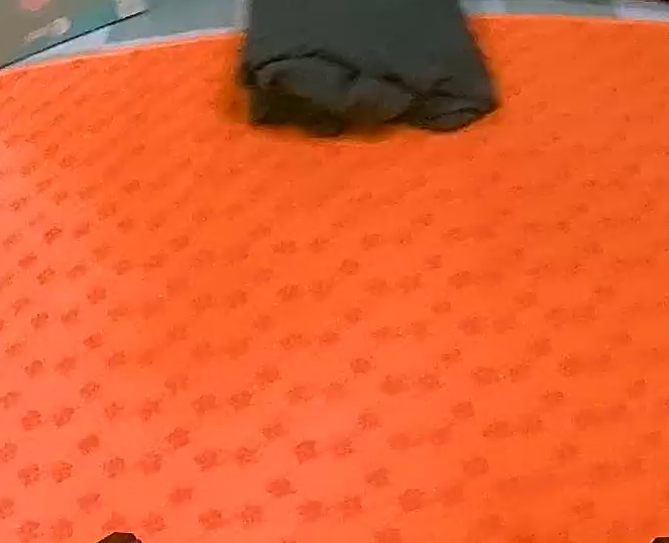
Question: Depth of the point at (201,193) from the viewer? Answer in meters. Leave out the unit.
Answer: 0.438

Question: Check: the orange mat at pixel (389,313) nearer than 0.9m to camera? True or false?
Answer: True

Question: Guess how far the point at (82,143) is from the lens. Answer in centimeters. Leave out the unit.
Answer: 46.7

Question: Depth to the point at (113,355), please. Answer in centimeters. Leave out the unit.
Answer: 37.7

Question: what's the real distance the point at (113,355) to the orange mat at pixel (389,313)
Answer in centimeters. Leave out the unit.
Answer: 14.5

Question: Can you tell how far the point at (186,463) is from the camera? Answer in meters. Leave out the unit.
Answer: 0.343

